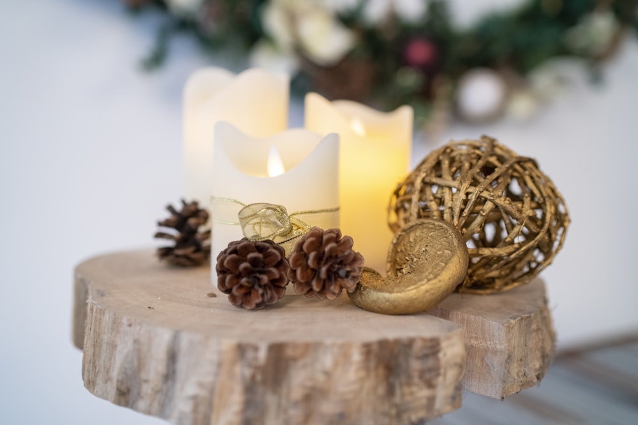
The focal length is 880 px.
the small pine cone at pixel (325, 264) span across	4 cm
the wooden slab at pixel (503, 338) compared to the white pillar candle at pixel (365, 167), nearer	the wooden slab
object length the white pillar candle at pixel (365, 167)	12 cm
camera depth of the small pine cone at pixel (325, 264)	49 cm
